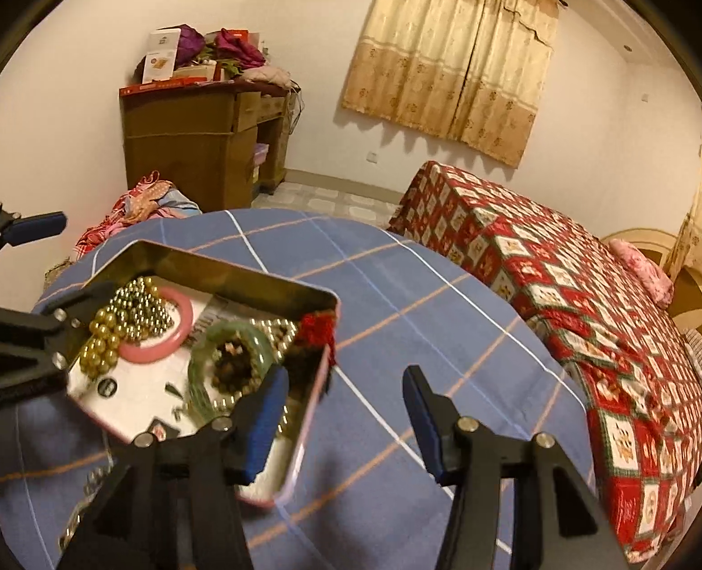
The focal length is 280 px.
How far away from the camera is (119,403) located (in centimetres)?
12.9

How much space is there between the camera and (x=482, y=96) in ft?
5.117

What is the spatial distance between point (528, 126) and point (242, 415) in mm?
2584

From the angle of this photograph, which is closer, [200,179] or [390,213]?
[200,179]

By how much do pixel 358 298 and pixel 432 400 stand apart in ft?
0.632

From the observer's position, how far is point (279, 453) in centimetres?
14.2

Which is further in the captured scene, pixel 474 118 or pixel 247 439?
pixel 474 118

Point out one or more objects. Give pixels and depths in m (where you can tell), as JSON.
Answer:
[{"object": "pink bangle", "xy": [166, 346]}, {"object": "blue checked cloth", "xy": [418, 305], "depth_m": 0.288}, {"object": "red patterned cover", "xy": [575, 287], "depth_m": 0.453}, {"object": "open metal tin", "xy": [242, 276], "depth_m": 0.209}, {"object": "red knotted tassel", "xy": [317, 330], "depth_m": 0.159}, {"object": "green jade bangle", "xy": [202, 377]}]

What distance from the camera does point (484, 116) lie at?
1667 millimetres

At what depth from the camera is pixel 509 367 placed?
0.241 metres

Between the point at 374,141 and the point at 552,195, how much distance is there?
5.856ft

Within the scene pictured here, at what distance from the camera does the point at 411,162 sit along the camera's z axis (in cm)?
207.2

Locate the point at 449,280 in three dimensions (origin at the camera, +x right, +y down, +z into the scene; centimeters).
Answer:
(12.5, -0.7, 33.5)

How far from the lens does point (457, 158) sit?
2.014 metres

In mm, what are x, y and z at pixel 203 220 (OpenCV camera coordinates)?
(-190, -86, 315)

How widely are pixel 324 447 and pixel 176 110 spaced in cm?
124.1

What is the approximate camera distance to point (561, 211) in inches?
84.07

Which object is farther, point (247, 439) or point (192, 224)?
point (192, 224)
